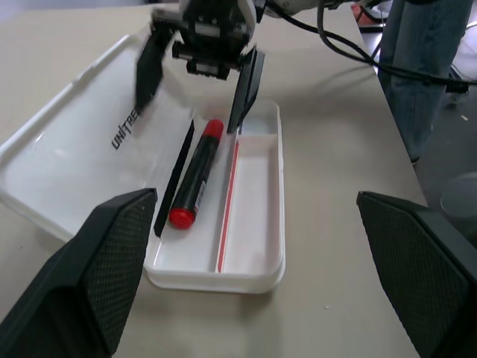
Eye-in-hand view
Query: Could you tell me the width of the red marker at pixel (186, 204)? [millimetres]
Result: 17 mm
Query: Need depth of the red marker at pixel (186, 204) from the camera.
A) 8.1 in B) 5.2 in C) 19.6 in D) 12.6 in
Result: A)
